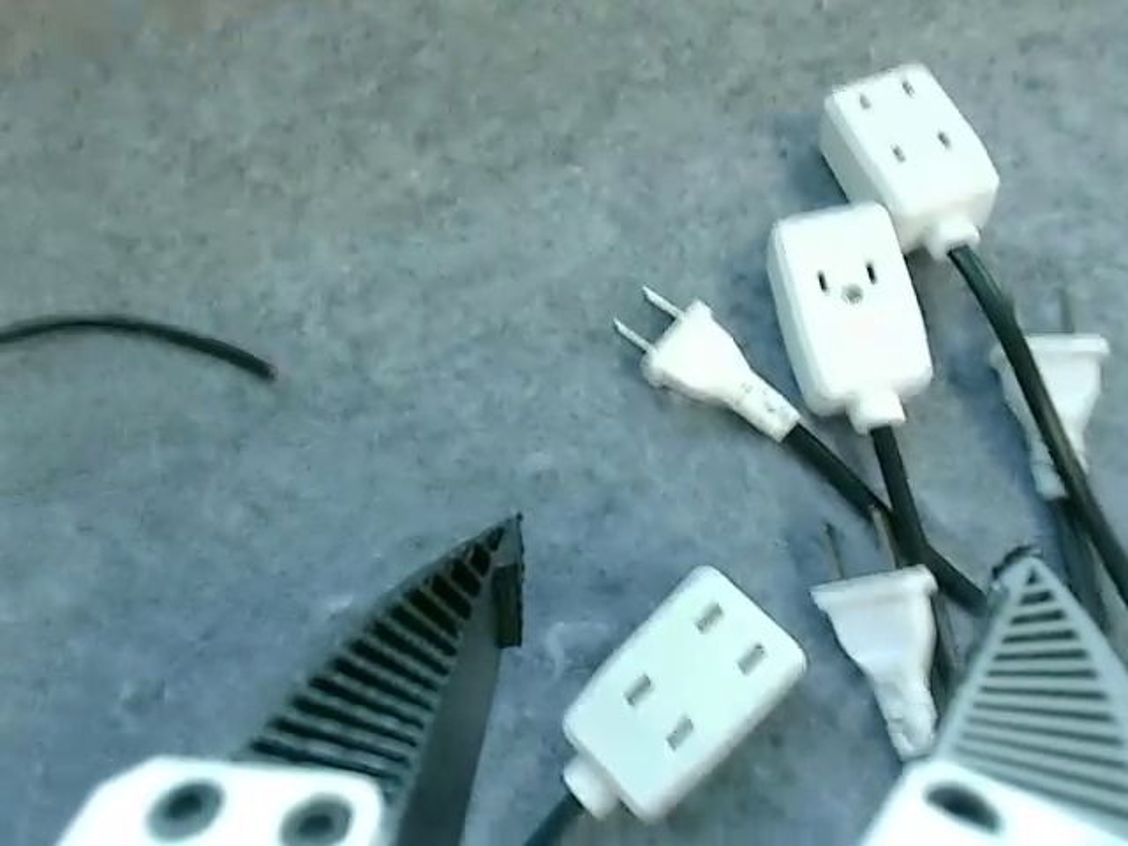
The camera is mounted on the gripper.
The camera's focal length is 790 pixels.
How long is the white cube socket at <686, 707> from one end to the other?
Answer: I make the white cube socket at <686, 707> about 4.8 cm.
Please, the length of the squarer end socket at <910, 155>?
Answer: Roughly 5.4 cm at its longest.
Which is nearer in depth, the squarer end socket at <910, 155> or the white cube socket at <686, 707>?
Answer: Looks like the white cube socket.
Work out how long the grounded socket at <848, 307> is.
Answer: I'd say 5.7 cm.
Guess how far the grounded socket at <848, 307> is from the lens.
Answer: The camera is 19.4 cm from the grounded socket at <848, 307>.
